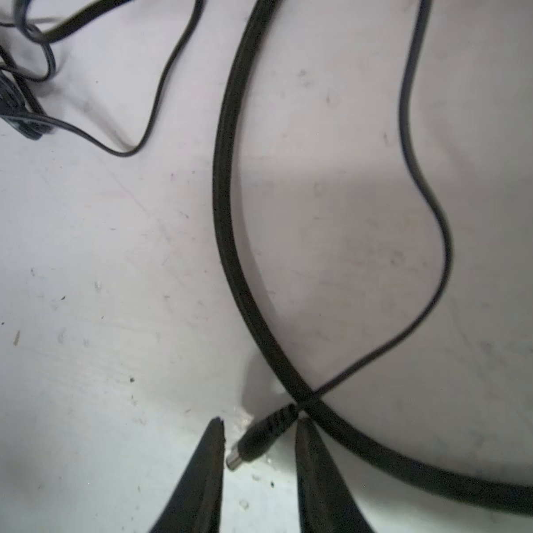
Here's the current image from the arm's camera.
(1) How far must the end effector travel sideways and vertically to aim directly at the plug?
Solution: 0.0 cm to the right, then 0.8 cm down.
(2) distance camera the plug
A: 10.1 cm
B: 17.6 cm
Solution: A: 10.1 cm
